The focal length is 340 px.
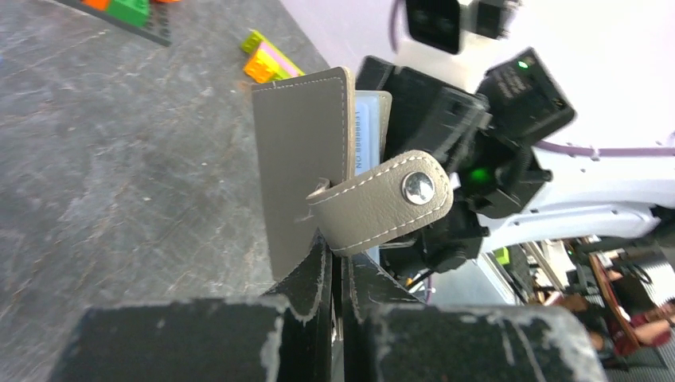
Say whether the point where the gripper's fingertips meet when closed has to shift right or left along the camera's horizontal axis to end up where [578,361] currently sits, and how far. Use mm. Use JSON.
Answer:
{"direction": "right", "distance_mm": 23}

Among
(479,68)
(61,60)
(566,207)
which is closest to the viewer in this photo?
(479,68)

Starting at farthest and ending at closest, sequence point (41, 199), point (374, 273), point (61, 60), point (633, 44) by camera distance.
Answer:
point (633, 44) → point (61, 60) → point (41, 199) → point (374, 273)

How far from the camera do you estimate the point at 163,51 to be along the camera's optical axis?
0.367 m

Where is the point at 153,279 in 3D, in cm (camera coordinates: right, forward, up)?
(-14.7, 26.6, -6.8)

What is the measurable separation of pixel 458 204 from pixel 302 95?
334 mm

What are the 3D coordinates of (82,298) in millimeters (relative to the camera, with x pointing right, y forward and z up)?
(-174, 228, -71)

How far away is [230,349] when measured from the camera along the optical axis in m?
0.031

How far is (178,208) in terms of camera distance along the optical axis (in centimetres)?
30.6

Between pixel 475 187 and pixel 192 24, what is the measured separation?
1.249ft

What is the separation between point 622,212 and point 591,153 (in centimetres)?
10.3

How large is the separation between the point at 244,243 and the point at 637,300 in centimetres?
371.4

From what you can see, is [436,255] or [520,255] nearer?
[436,255]

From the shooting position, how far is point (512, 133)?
26.3 centimetres

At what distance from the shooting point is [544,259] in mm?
1267

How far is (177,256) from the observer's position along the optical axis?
0.942 ft

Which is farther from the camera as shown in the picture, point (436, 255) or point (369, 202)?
point (436, 255)

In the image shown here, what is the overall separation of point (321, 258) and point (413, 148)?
0.370 ft

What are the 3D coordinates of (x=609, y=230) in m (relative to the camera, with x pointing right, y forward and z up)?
(0.311, 0.399, -0.045)

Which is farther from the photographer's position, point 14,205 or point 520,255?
point 520,255

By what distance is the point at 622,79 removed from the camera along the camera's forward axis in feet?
1.867

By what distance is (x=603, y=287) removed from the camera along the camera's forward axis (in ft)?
9.473

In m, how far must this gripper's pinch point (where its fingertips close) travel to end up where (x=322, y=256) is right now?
0.043

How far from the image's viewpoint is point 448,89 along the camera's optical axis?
0.643 ft

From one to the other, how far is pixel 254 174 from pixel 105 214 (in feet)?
0.524

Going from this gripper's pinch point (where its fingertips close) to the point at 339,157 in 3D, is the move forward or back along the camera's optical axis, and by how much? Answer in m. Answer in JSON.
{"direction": "back", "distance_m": 0.027}

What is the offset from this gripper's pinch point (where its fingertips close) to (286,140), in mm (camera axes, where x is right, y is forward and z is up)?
(-21, -9, 40)
